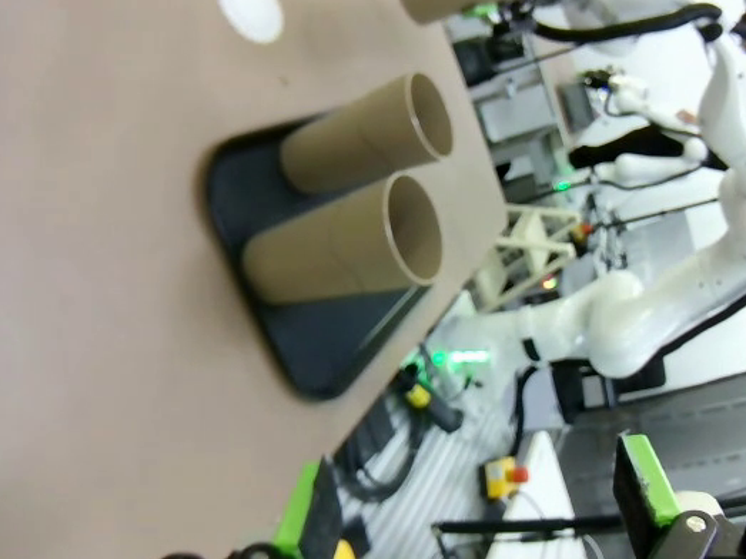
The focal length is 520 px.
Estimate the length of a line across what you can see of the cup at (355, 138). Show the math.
Physical size ≈ 16.8 cm
Edges: (281, 163), (445, 109)
Apparent size = √((445 − 281)² + (163 − 109)²) = 173 px
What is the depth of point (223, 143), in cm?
43.3
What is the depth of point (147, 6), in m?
0.365
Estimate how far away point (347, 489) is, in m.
0.701
